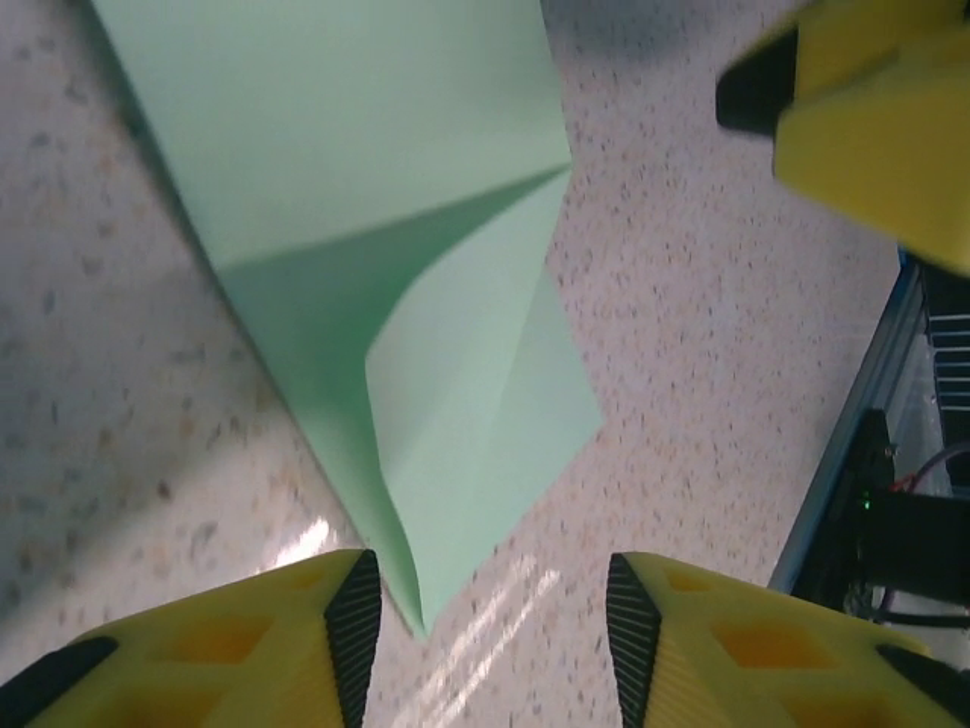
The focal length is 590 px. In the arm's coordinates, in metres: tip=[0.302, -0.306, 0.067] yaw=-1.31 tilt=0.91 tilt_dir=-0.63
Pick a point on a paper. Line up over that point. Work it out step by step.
Paper: at (366, 152)
Spot straight below the gripper: (318, 522)
Offset right in the picture ≈ 0.010 m
Offset up in the picture ≈ 0.087 m
Picture right, in the arm's axes = (cos(yaw), sin(yaw)) = (cos(-1.31), sin(-1.31)) = (0.258, -0.966)
Picture up, in the arm's axes = (-sin(yaw), cos(yaw)) = (0.966, 0.258)
Move = offset right * picture right + offset up * picture up = 0.010 * (0.258, -0.966) + 0.087 * (0.966, 0.258) = (0.087, 0.013) m
Target = tip + move = (0.302, -0.306) + (0.087, 0.013) = (0.389, -0.293) m
Distance to move = sqrt(0.087^2 + 0.013^2) = 0.088 m
Lined up before moving (within 0.02 m)? 0.088 >= 0.02, so no
